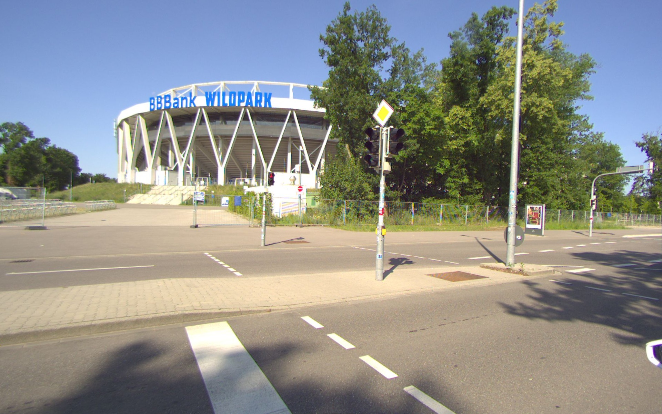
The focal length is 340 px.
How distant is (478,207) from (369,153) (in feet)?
105

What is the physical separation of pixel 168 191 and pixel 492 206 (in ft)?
186

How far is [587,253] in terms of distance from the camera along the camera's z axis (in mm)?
13289

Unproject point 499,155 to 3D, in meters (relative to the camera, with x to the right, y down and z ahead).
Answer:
(18.84, -5.86, 38.52)

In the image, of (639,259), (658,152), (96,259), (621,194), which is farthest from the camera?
(658,152)

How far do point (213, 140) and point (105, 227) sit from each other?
6149 cm

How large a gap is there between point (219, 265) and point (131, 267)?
2.06 metres

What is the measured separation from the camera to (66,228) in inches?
652

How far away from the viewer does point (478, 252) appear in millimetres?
12789

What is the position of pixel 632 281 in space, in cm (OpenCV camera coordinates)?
(669, 154, 760)

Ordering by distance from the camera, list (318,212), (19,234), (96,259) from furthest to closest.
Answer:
(318,212) → (19,234) → (96,259)

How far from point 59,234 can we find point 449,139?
97.8 ft

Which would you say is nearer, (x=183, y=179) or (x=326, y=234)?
(x=326, y=234)

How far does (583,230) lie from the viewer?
3188cm

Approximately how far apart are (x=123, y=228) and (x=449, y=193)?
98.6 feet

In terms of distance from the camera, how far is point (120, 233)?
1562 centimetres

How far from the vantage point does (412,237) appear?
61.9 ft

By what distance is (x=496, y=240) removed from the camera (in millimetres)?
18675

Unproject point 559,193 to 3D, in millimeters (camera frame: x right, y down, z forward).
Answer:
(30425, -2022, 45700)

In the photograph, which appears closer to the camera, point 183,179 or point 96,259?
point 96,259

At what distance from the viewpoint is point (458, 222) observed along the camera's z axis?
31970 millimetres

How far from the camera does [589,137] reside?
45753mm

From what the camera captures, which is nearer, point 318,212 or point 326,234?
point 326,234
